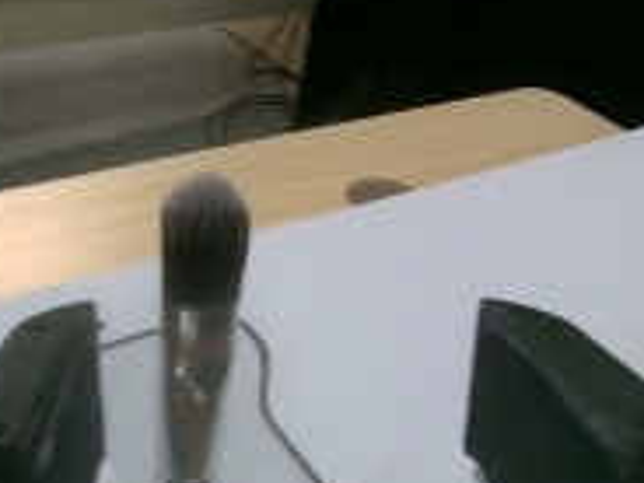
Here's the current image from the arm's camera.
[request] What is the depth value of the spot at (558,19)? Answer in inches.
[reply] About 49.4 inches.
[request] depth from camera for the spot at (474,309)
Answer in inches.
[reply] Close to 13.7 inches.
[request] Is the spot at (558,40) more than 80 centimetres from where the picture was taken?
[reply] yes
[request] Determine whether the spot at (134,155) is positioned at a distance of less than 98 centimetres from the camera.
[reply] no
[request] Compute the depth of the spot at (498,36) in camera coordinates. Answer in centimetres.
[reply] Roughly 135.5 centimetres from the viewpoint.
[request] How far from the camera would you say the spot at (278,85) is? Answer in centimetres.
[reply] It's roughly 208.7 centimetres from the lens.
